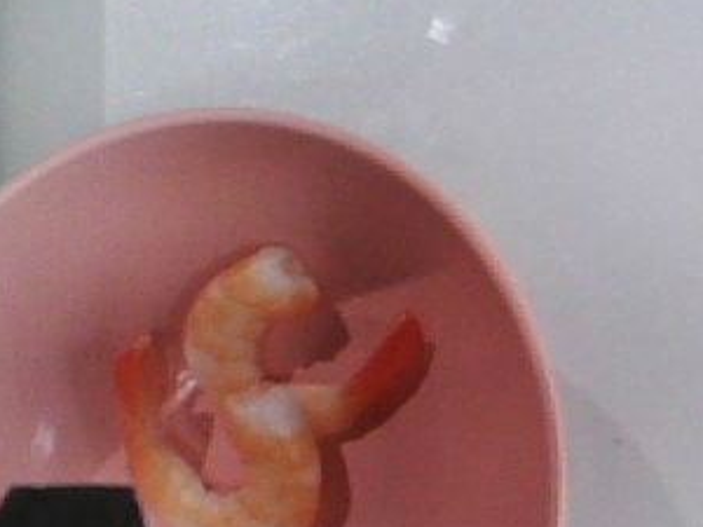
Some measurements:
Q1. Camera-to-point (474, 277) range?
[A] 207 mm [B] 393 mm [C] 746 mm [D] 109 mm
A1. [A] 207 mm

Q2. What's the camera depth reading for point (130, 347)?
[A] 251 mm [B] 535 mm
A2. [A] 251 mm

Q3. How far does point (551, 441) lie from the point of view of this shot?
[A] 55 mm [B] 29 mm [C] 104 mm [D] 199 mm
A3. [D] 199 mm

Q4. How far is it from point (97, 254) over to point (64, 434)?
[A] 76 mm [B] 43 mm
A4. [B] 43 mm

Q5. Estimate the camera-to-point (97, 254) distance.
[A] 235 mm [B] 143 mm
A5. [A] 235 mm

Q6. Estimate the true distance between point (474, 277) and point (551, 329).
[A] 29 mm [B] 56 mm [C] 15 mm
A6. [B] 56 mm

